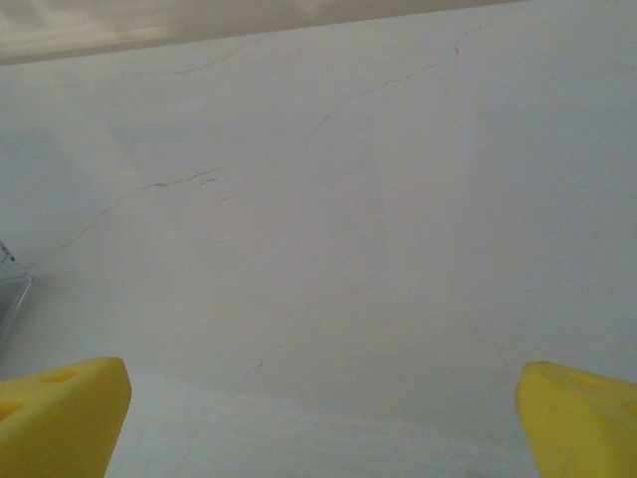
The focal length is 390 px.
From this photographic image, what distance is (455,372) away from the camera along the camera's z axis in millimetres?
157

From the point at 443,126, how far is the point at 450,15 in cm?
16.6

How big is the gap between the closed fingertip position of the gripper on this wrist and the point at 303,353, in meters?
0.084

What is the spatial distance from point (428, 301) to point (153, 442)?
134 millimetres

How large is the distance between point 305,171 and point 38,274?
18.1cm

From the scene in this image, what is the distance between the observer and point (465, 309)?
0.174 m

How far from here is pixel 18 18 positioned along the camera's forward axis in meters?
0.477

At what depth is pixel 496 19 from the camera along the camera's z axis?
13.02 inches

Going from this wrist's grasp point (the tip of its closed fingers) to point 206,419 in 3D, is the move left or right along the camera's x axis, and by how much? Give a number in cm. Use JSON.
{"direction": "left", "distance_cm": 4.8}

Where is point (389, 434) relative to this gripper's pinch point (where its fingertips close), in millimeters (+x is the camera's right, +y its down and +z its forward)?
(26, 41, 54)

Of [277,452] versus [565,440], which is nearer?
[565,440]

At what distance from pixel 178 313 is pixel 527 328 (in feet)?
0.542

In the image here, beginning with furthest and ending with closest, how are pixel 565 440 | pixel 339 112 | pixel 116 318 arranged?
pixel 339 112
pixel 116 318
pixel 565 440

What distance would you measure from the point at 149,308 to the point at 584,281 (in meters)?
0.212

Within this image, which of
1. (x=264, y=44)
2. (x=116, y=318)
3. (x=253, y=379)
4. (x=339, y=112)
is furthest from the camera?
(x=264, y=44)

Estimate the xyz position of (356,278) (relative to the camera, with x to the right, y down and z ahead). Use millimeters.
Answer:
(20, 20, 196)

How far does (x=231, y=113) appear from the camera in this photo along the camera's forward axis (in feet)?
1.049

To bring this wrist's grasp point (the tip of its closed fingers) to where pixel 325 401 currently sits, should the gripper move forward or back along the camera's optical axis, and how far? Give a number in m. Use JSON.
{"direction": "forward", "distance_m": 0.066}

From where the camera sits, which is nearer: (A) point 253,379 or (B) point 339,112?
(A) point 253,379

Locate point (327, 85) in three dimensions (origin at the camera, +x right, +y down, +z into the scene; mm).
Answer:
(9, -125, 317)

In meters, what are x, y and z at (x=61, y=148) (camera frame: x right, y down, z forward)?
(-0.224, -0.079, 0.339)

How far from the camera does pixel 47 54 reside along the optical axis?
0.508 meters

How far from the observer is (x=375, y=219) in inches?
8.54

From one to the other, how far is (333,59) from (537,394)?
323 millimetres

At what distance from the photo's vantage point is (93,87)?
1.344ft

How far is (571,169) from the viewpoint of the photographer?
8.33 inches

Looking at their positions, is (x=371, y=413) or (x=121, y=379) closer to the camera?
(x=121, y=379)
